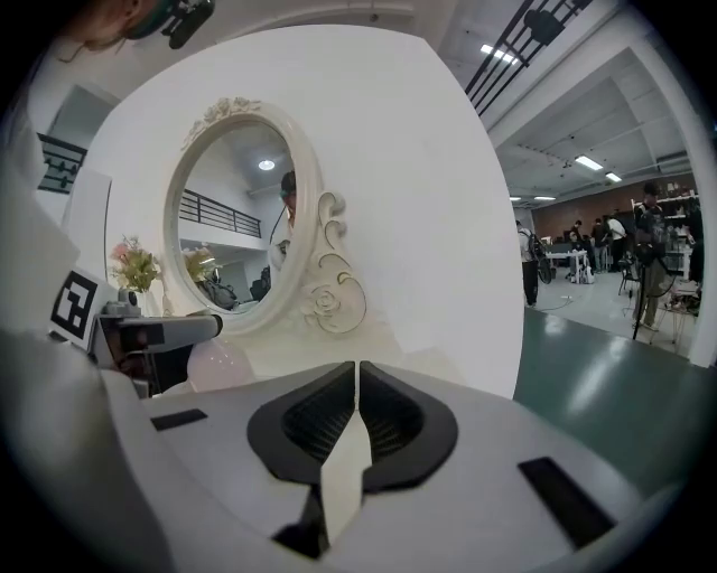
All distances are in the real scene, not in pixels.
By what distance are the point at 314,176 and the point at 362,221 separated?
0.144 meters

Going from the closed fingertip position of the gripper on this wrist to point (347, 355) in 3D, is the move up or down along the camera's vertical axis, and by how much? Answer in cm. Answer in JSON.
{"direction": "down", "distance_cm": 11.3}

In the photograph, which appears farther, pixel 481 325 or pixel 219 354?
pixel 481 325

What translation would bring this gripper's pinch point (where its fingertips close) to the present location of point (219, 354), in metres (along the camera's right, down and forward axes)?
(-0.144, 0.024, 0.036)

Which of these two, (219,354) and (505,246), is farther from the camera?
(505,246)

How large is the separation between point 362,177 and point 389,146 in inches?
4.55

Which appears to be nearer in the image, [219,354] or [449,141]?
[219,354]

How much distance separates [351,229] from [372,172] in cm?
14.6

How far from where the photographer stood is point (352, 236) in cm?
35.4

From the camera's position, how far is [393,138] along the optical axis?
0.341 metres

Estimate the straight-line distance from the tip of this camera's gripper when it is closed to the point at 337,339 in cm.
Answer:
27.2

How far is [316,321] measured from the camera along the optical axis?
36.0 centimetres

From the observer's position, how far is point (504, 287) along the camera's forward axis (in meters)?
0.400

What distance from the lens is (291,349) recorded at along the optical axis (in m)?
0.367

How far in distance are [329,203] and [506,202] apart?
508 mm

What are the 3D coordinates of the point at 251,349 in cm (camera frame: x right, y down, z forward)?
(-27.3, 16.9, 36.8)

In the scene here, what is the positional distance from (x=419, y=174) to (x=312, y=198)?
26.0 centimetres

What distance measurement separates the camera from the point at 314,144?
1.072 feet

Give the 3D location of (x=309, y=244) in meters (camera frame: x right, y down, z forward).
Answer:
(-0.104, -0.079, 0.337)

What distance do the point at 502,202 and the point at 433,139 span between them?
0.267 meters

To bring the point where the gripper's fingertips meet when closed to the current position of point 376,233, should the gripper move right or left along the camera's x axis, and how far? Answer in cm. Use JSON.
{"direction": "right", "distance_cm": 4.4}

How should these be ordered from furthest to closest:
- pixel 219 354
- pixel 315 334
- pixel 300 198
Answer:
pixel 315 334 > pixel 300 198 > pixel 219 354

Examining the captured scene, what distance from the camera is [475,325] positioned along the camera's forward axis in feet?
1.313

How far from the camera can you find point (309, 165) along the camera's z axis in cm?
32.0

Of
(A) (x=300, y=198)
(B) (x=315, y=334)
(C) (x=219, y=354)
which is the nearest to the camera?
(C) (x=219, y=354)

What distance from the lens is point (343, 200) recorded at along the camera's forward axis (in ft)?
1.134

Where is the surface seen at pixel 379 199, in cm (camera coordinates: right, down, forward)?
(4.3, -18.5, 35.2)
